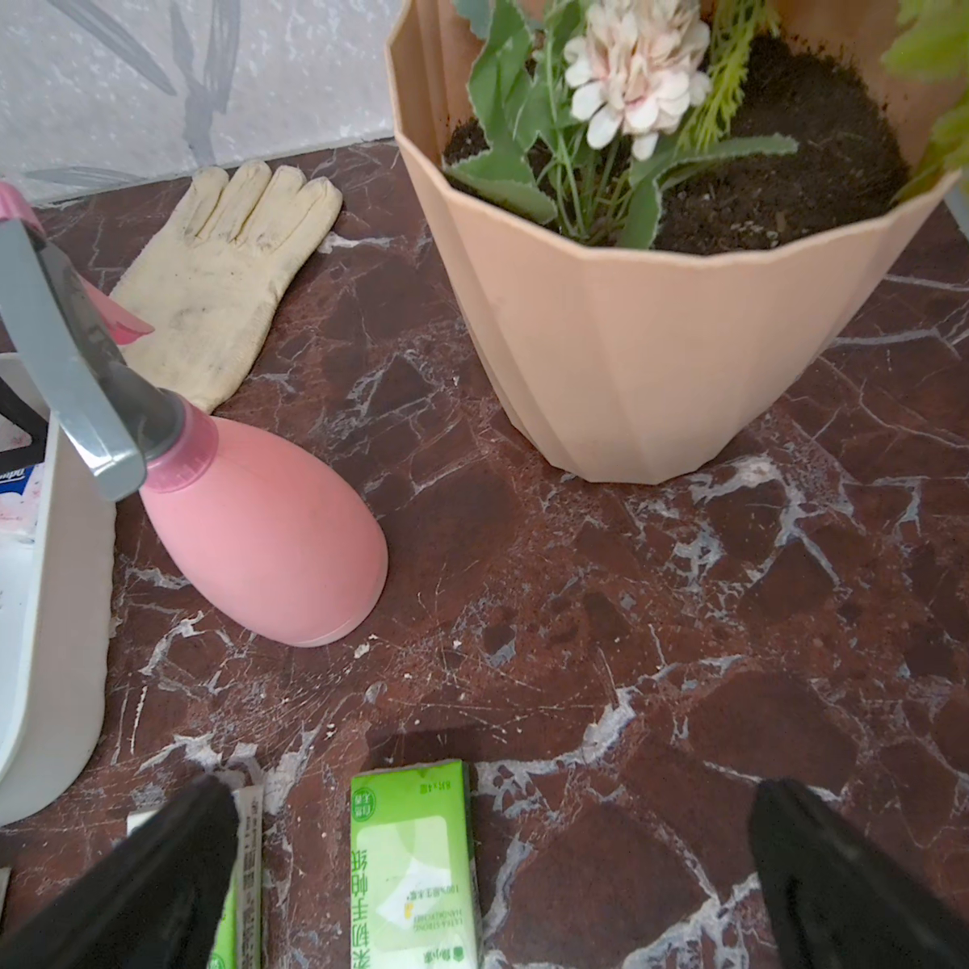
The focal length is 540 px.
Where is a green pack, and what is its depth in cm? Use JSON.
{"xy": [410, 856], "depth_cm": 23.1}
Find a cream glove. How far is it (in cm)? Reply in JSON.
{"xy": [206, 284], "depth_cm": 41.0}
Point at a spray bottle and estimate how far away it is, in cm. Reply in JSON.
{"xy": [265, 526], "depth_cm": 21.5}
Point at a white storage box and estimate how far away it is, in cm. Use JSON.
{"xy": [34, 620], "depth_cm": 25.4}
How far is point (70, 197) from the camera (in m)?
0.48
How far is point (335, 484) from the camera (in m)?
0.26
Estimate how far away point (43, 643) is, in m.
0.26
